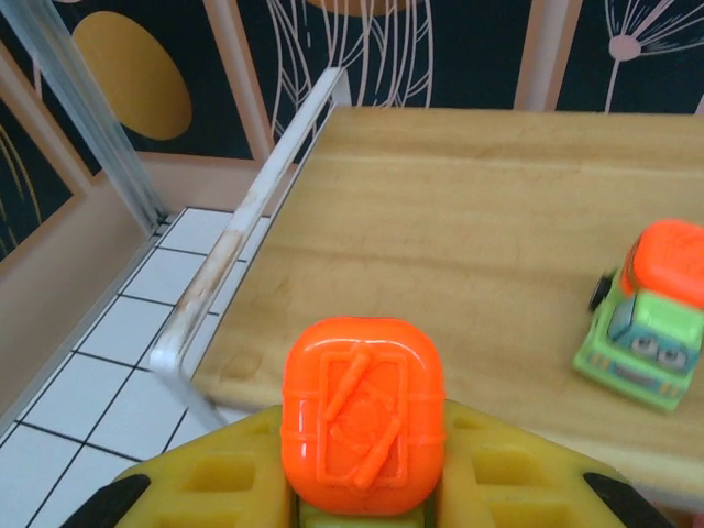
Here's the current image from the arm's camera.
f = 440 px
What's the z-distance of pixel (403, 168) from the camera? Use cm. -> 22.5 centimetres
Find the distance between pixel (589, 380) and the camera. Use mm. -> 139 millimetres
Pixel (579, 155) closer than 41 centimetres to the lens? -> yes
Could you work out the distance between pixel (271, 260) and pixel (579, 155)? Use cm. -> 16.1 centimetres
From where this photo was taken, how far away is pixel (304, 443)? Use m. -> 0.063 metres
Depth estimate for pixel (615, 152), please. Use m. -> 0.215 metres
